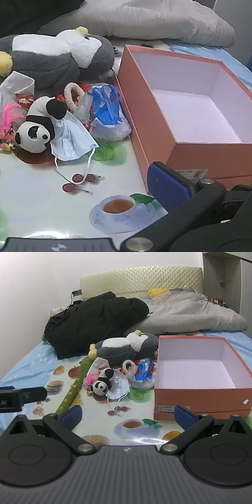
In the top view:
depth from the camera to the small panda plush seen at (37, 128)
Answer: 43 cm
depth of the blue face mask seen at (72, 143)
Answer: 49 cm
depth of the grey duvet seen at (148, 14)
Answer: 89 cm
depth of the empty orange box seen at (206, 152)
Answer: 43 cm
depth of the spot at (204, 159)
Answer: 44 cm
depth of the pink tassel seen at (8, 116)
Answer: 44 cm
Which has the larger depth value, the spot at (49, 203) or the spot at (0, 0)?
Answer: the spot at (0, 0)
